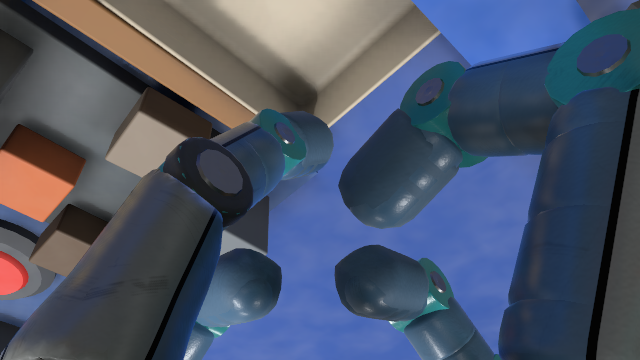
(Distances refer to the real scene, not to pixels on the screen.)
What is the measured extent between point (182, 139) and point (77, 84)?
78mm

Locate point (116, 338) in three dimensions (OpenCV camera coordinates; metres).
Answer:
(-0.020, 0.016, 0.049)

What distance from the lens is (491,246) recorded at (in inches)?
19.34

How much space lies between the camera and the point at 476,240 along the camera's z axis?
0.484m

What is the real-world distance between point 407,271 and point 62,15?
0.233 metres

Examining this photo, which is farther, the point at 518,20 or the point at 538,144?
the point at 518,20

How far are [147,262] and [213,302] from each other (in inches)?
1.93

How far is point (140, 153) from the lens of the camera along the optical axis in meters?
0.328

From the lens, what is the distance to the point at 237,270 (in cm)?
10.3

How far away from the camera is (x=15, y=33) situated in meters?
0.300

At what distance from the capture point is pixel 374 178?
8.4 cm

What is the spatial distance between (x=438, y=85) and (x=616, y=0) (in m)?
0.316

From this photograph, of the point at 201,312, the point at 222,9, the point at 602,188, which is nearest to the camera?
the point at 602,188

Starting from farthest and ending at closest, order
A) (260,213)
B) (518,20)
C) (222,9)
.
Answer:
(260,213), (222,9), (518,20)

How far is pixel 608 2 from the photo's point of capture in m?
0.327

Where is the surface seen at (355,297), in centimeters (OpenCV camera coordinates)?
(0.7, 2.4, 10.4)

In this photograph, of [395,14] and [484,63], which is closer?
[484,63]

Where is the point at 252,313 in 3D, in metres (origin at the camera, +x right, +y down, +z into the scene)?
(-0.014, 0.028, 0.103)

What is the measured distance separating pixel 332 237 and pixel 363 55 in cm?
19.5

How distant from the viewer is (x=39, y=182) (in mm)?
340

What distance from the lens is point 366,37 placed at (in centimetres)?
33.2
